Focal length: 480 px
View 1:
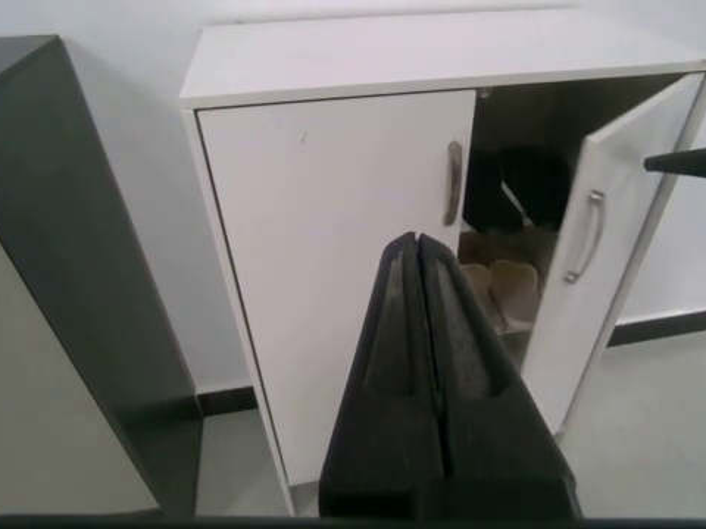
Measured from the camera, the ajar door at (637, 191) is 532 mm away.
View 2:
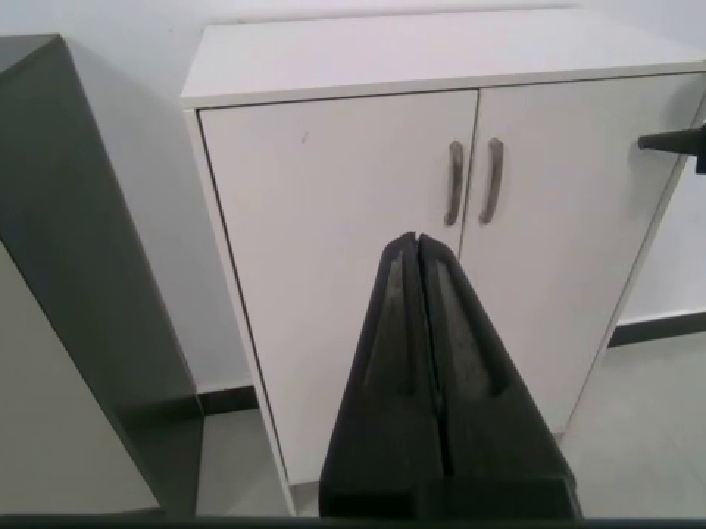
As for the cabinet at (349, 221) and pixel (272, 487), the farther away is pixel (272, 487).
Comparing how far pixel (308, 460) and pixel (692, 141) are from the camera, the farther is pixel (308, 460).
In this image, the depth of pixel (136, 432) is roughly 662 mm.
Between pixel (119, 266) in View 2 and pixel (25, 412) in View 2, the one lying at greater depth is pixel (119, 266) in View 2.
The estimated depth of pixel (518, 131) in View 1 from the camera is 740 mm.
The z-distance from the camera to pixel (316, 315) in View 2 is 547 mm.
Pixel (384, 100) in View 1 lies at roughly 416 mm from the camera.
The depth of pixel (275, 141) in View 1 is 423 mm.
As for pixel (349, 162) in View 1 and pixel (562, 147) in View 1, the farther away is pixel (562, 147) in View 1.
